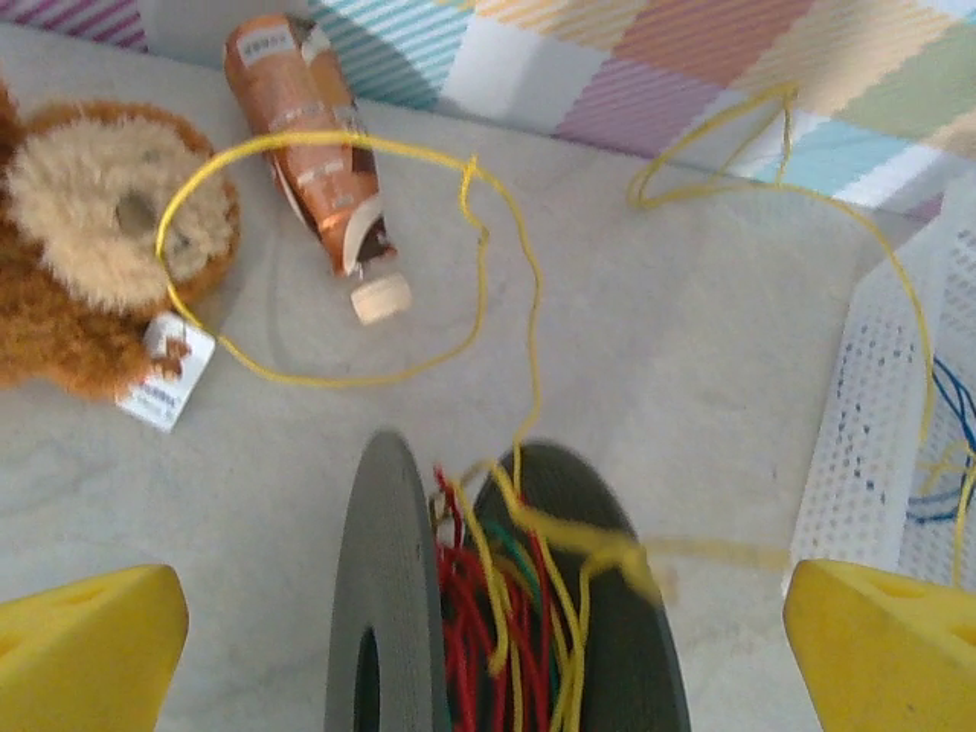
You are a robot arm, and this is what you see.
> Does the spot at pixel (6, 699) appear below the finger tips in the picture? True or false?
True.
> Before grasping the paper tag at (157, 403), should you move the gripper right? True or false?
false
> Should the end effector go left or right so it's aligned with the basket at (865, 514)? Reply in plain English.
To reach the basket, the hand has to go right.
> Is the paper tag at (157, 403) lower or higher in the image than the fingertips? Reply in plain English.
The paper tag at (157, 403) is higher in the image.
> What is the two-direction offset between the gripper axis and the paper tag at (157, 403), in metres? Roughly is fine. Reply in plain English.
The alignment correction needed for the paper tag at (157, 403) in the gripper's own frame is 0.16 m to the left and 0.07 m down.
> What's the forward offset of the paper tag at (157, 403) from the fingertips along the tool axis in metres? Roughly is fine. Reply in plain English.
For the fingertips to be even with the paper tag at (157, 403), the arm must advance 0.19 m.
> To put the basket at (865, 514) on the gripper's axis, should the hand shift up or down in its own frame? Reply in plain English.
In the gripper frame, the vertical direction toward the basket at (865, 514) is down.
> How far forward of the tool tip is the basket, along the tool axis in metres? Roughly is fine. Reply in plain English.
The remaining forward travel before the fingers are even with the basket is 0.20 m.
